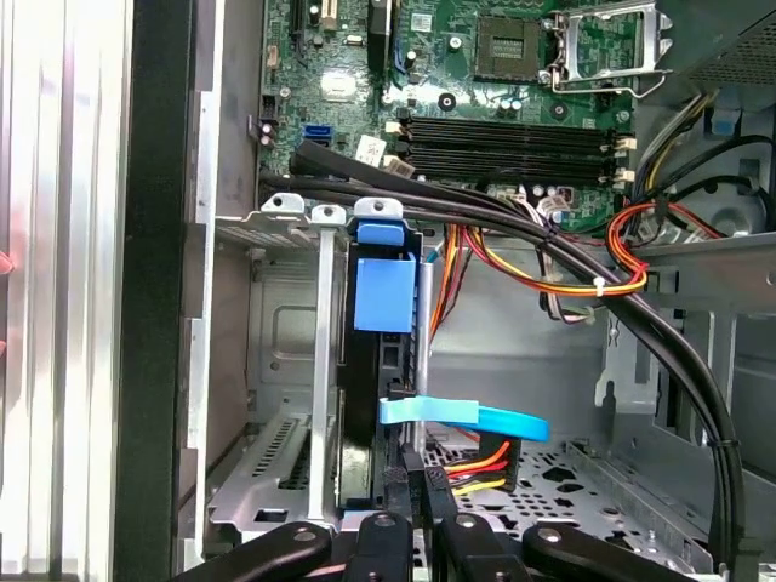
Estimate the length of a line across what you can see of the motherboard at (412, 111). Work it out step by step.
True size ~ 24.1 cm
Edges: (262, 109), (630, 116)
Size in pixels = sqrt((630 - 262)**2 + (116 - 109)**2) = 368 px
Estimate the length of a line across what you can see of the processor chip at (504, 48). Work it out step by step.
True size ~ 4.1 cm
Edges: (477, 47), (539, 51)
Size in pixels = sqrt((539 - 477)**2 + (51 - 47)**2) = 62 px
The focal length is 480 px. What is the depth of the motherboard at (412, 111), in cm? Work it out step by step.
Depth = focal length * true size / size in pixels = 480 * 24.1 / 368 = 31.4 cm
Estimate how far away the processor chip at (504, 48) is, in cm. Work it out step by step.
Depth = focal length * true size / size in pixels = 480 * 4.1 / 62 = 31.7 cm
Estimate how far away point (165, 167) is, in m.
0.15
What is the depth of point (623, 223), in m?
0.31
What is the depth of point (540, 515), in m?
0.23
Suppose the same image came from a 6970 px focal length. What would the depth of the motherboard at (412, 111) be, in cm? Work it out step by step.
Depth = focal length * true size / size in pixels = 6970 * 24.1 / 368 = 456.5 cm
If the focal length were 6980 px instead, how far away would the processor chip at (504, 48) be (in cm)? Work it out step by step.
Depth = focal length * true size / size in pixels = 6980 * 4.1 / 62 = 461.6 cm
